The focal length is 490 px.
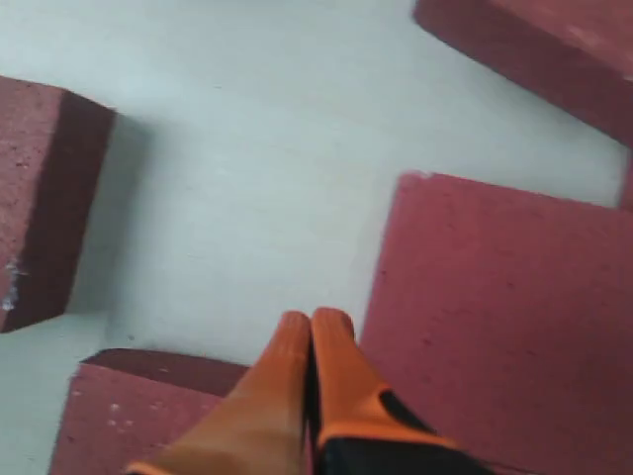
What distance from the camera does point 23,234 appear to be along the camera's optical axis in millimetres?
226

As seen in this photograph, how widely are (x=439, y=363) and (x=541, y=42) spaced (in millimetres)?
134

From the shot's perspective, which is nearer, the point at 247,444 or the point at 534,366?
the point at 247,444

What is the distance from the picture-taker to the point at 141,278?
0.277 meters

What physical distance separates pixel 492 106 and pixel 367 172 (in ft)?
0.245

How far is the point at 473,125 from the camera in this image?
263mm

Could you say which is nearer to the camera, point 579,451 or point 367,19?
point 579,451

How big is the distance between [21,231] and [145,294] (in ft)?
0.243

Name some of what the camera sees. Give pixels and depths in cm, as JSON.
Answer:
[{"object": "flat brick", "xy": [494, 328], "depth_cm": 21.2}]

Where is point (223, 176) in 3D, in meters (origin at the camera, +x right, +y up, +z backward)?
(-0.052, 0.023, -0.273)

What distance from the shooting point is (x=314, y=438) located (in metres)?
0.100

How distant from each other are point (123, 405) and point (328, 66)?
19.9cm

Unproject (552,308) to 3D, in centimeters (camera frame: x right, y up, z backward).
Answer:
(10.1, -3.9, -21.0)

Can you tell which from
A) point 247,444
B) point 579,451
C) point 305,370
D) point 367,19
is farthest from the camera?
point 367,19

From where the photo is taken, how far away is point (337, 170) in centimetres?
26.8

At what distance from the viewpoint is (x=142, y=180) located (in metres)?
0.276

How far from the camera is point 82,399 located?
225mm

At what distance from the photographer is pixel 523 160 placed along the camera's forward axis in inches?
10.28
